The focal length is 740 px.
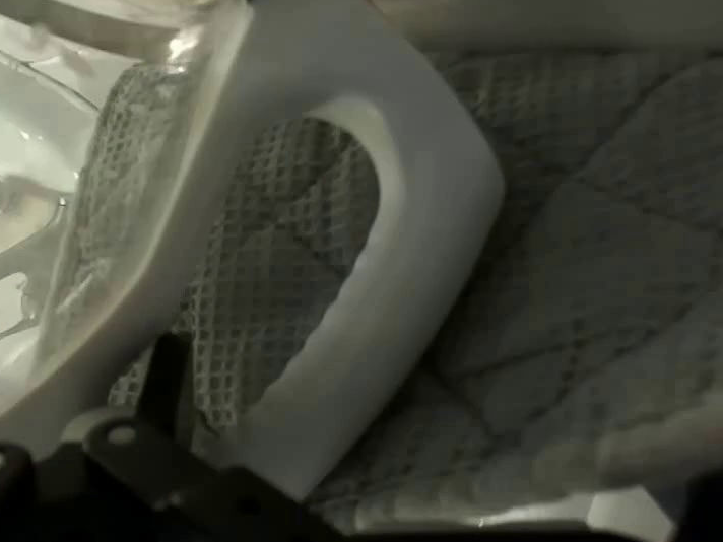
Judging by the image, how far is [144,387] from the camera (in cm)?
12.7

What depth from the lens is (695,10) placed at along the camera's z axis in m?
0.166

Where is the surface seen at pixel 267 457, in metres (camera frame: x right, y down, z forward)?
(-0.019, 0.038, 0.150)

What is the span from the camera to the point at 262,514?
0.089 meters

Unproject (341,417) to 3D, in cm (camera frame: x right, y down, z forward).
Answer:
(-0.4, 3.0, 15.4)

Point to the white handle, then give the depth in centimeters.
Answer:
(414, 266), 15.6 centimeters

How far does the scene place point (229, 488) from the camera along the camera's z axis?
0.092 m

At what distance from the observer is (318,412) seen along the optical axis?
6.00 inches

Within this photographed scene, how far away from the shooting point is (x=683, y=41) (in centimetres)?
17.6

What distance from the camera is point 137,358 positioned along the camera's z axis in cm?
14.7

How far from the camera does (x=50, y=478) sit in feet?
0.352
